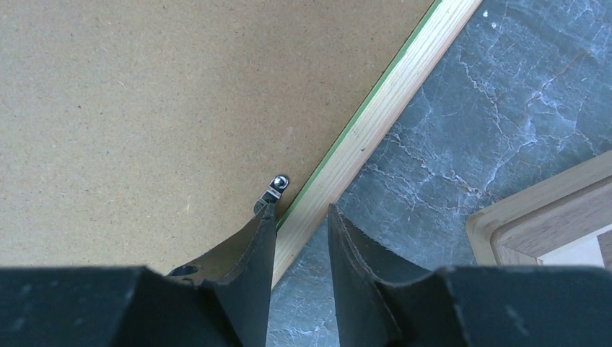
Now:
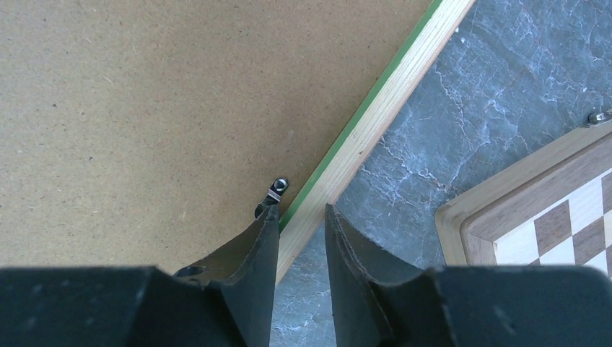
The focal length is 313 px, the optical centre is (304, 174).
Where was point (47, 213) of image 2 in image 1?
[75, 199]
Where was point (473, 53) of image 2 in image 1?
[509, 38]
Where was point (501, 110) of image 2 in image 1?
[552, 104]
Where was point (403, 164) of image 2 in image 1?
[423, 165]
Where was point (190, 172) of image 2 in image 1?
[193, 167]
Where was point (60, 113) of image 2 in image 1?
[83, 113]
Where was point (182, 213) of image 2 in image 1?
[186, 206]
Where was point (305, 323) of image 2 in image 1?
[316, 328]
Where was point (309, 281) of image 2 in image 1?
[319, 284]
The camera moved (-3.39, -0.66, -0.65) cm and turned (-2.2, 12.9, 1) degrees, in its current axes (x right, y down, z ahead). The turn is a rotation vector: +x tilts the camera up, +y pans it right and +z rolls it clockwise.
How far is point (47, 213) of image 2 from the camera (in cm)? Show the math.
Match in image 1: (75, 199)
Lens distortion: small
Without the rotation = (75, 199) rotated by (2.2, -12.9, -1) degrees = (-56, 197)
Disparity in x = -56 - 47 = -103 px
Pixels from centre = -56 - 304 = -360 px
Depth = (focal length * move right - pixels from centre * move ahead) / disparity = (313 * (-3.39) - (-360) * (-0.65)) / (-103) = (-1061.07 - 234) / (-103) = -1295.07 / (-103) = 12.6 cm
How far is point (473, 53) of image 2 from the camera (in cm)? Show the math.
Match in image 1: (509, 38)
Lens distortion: small
Without the rotation = (509, 38) rotated by (2.2, -12.9, -1) degrees = (420, 36)
Disparity in x = 420 - 473 = -53 px
Pixels from centre = 420 - 304 = 116 px
Depth = (focal length * move right - pixels from centre * move ahead) / disparity = (313 * (-3.39) - 116 * (-0.65)) / (-53) = (-1061.07 - (-75.4)) / (-53) = -985.67 / (-53) = 18.6 cm
